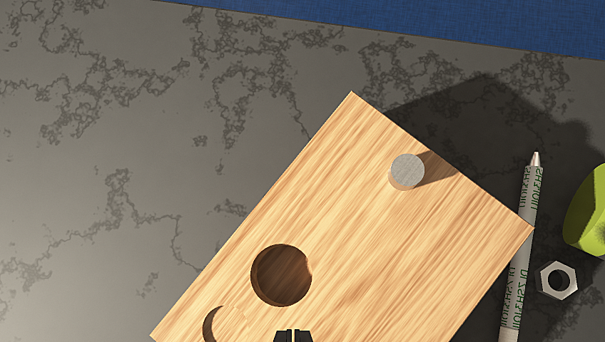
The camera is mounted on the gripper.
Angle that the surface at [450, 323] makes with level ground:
0 degrees
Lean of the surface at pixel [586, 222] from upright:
0 degrees
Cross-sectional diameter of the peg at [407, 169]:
0.6 inches
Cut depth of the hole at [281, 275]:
0.9 inches
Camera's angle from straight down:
11 degrees
